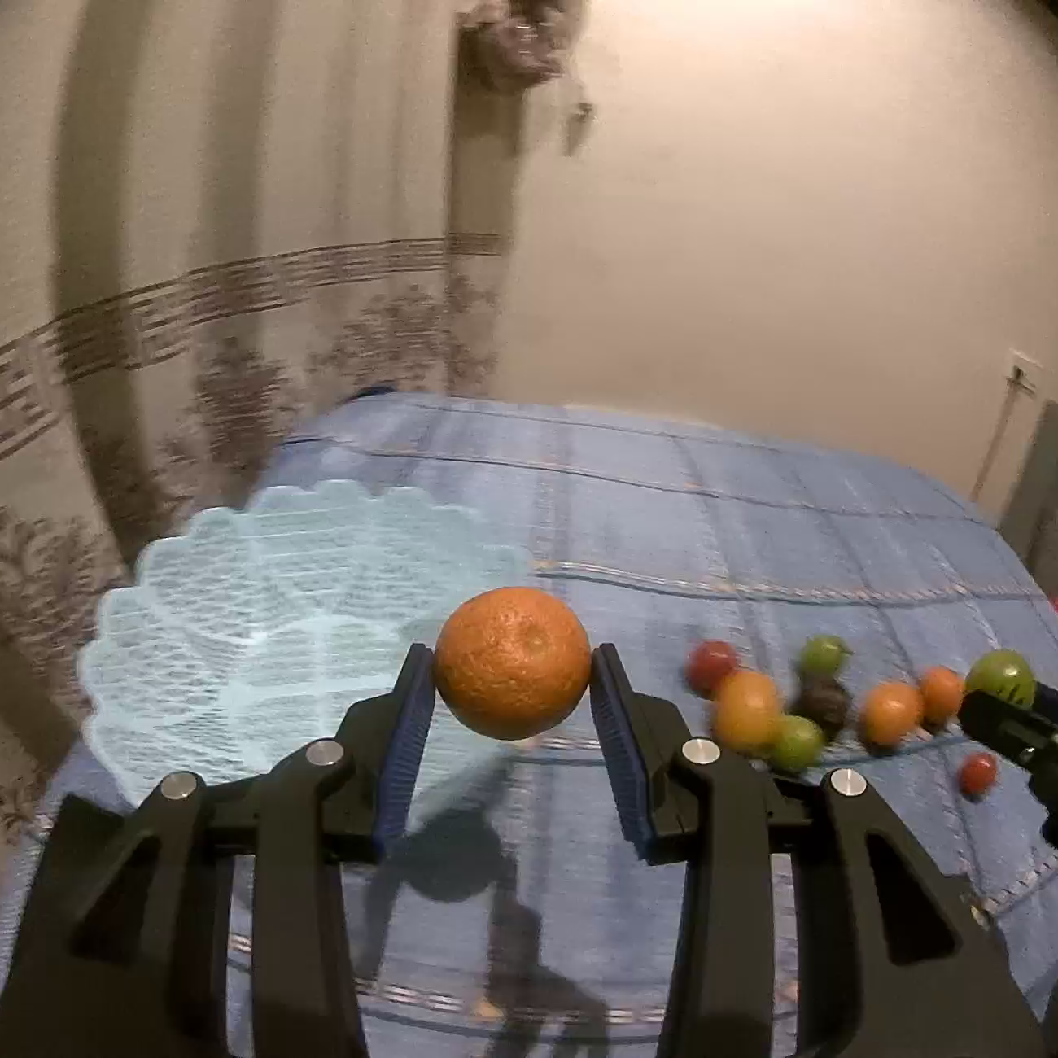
1. Sweeping your eyes across from the left edge, would the pale blue lattice basket near (281, 611) be seen before or after the midpoint?
before
2. If I tell someone to run a cable straight from the camera to one object, which needs more cable, the large orange near (512, 666) or the small red tomato near (710, 662)?
the small red tomato
3. Using only one horizontal arrow key, which one, right or left, walks a crosshair from the large orange near (512, 666) onto the small red tomato near (710, 662)?
right
4. Pulling the pale blue lattice basket near (281, 611) to centre it in the picture: is the leading edge its left or right side?
right
5. Putting the large orange near (512, 666) into the spot the green tomato near (801, 740) currently occupies means moving it which way in the image, left or right?
right
